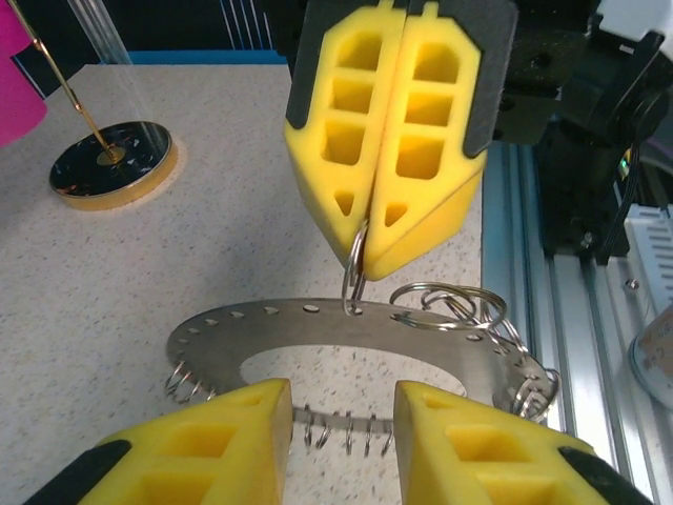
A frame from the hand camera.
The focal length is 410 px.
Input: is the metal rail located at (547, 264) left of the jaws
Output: no
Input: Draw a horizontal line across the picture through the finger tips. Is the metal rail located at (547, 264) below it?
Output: no
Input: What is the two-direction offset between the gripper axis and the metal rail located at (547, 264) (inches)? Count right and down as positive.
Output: [7.3, 4.2]
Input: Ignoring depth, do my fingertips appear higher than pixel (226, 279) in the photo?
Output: no
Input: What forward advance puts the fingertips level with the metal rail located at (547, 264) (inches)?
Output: 10.3
